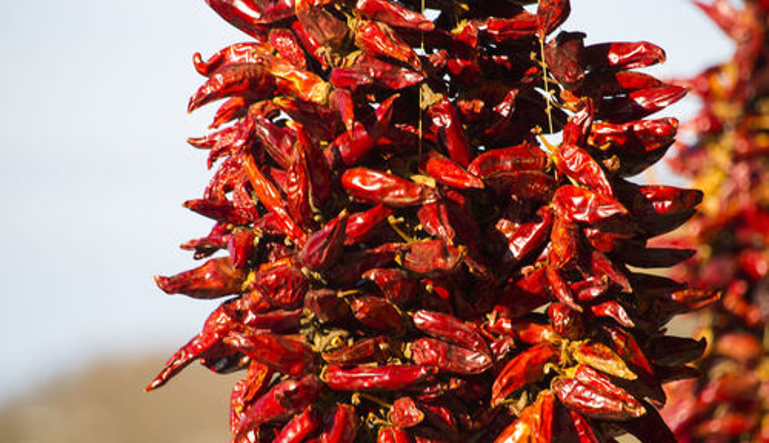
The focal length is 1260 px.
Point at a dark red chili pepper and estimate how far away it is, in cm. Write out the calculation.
Position in the image: (376, 377)
Opposite edges: (323, 379), (436, 371)
Apparent size = sqrt((436 - 323)**2 + (379 - 371)**2) = 113 px
Real size ~ 7.0 cm
Distance from the camera = focal length * real size / apparent size = 1260 * 7.0 / 113 = 78.1 cm
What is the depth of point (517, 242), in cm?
81.7
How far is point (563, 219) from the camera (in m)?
0.805
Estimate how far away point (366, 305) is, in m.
0.782
